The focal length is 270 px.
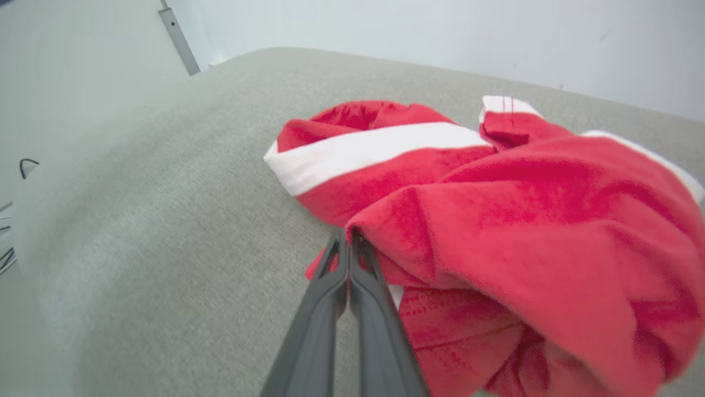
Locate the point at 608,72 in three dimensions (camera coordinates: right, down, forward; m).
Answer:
(0.435, -0.250, 0.435)

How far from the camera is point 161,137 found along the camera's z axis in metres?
0.295

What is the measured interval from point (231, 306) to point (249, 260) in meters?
0.029

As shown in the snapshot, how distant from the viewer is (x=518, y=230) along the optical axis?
0.090 metres

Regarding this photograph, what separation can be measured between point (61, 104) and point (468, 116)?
43.53 inches

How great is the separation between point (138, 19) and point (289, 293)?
1.155 meters

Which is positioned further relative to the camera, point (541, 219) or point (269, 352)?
point (269, 352)

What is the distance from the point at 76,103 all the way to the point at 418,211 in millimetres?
1141

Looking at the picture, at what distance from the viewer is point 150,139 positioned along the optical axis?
0.296m

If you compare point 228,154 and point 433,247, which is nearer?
point 433,247

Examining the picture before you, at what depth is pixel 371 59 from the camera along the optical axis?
37.2 centimetres

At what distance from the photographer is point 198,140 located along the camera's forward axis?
0.273 m

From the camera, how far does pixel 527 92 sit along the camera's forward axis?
0.248m

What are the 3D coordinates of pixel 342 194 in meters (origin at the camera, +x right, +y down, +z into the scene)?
(-0.005, -0.012, 0.134)

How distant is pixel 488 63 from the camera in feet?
1.757

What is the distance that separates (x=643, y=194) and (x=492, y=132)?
0.246ft

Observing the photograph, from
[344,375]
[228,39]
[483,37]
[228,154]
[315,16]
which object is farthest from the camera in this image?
[228,39]

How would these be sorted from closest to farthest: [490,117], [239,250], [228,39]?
[490,117] < [239,250] < [228,39]

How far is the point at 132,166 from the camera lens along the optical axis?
10.47 inches

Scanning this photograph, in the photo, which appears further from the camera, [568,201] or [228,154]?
[228,154]

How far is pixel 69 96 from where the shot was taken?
750mm

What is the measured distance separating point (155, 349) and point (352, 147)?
0.149m

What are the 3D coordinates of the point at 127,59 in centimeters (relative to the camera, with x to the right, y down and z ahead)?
(-72.5, -51.7, 83.6)
